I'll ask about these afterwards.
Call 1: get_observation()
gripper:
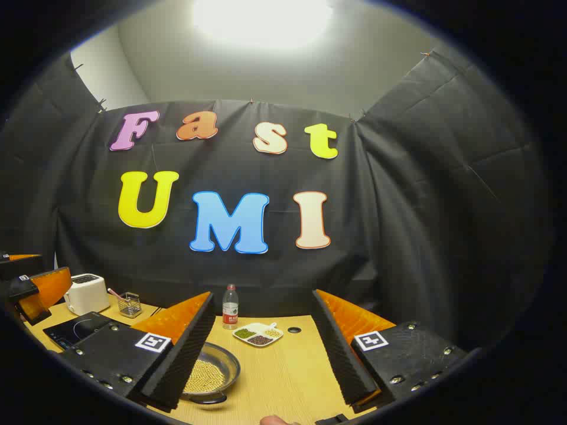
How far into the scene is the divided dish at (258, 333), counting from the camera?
558 millimeters
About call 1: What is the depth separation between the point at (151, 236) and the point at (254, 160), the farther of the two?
206 millimeters
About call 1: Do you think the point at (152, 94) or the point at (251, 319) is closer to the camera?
The point at (251, 319)
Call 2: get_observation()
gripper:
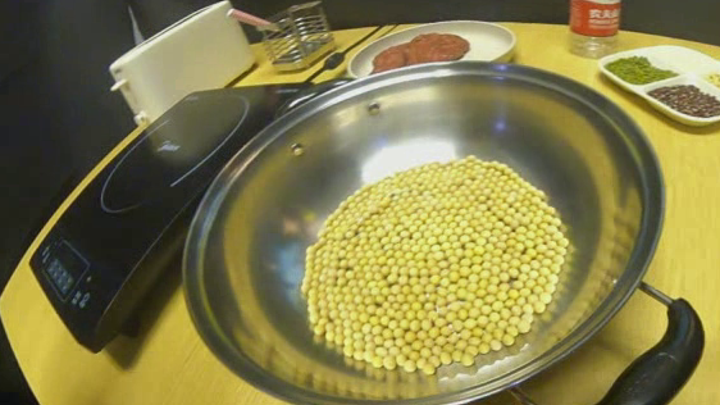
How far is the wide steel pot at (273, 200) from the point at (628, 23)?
544 millimeters
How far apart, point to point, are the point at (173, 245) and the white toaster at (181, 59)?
399 millimeters
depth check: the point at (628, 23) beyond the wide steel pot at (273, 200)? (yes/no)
Yes
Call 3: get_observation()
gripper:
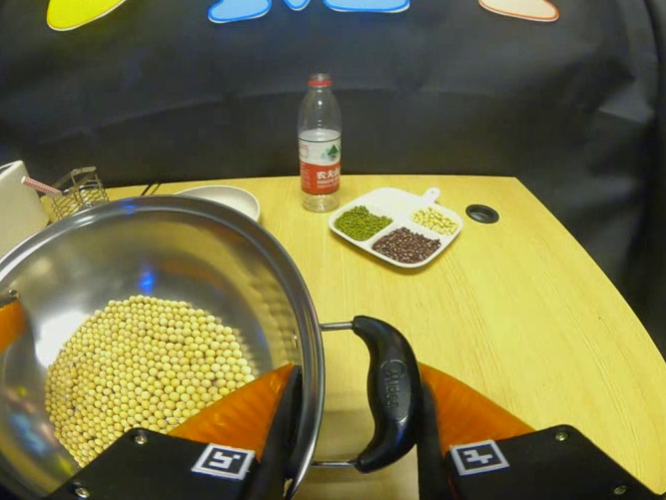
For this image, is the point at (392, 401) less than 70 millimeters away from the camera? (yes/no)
No
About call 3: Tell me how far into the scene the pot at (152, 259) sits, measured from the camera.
230 millimeters
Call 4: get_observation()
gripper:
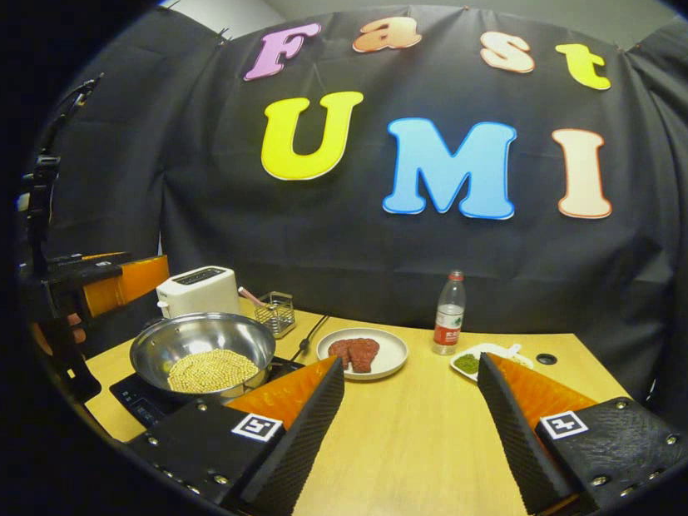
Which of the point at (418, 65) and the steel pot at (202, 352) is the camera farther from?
The point at (418, 65)
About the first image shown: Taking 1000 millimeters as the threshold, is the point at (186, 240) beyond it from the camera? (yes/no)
No
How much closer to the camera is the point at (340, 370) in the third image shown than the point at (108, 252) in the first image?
344 millimeters
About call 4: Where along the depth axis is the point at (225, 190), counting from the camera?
840 millimeters
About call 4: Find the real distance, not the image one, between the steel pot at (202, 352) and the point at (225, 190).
623 millimeters
